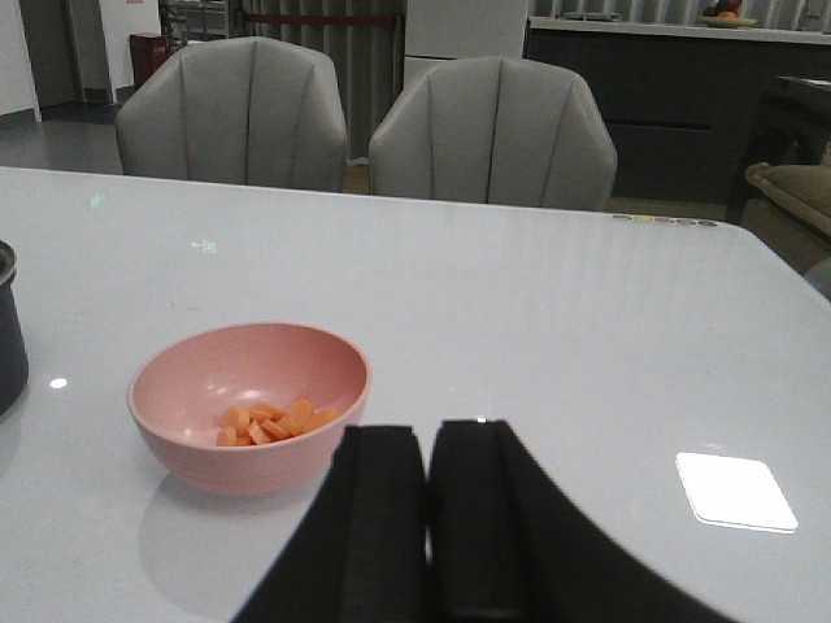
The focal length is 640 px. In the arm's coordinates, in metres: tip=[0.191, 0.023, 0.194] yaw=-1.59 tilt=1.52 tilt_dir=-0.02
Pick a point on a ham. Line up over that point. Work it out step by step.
Ham: at (270, 421)
Going straight down, the gripper lands at: (428, 472)
Offset right in the image ≈ -0.093 m
Offset up in the image ≈ 0.239 m
Image right, in the arm's axes = (cos(yaw), sin(yaw)) = (cos(-1.59), sin(-1.59)) = (-0.019, -1.000)
Image up, in the arm's axes = (-sin(yaw), cos(yaw)) = (1.000, -0.019)
Move = offset right · image right + offset up · image up = -0.093 · (-0.019, -1.000) + 0.239 · (1.000, -0.019) = (0.241, 0.088) m
New position = tip + move = (0.191, 0.023) + (0.241, 0.088) = (0.432, 0.111) m
Distance to move = √(0.241² + 0.088²) = 0.257 m
Already lined up (within 0.02 m)? 0.257 ≥ 0.02, so no
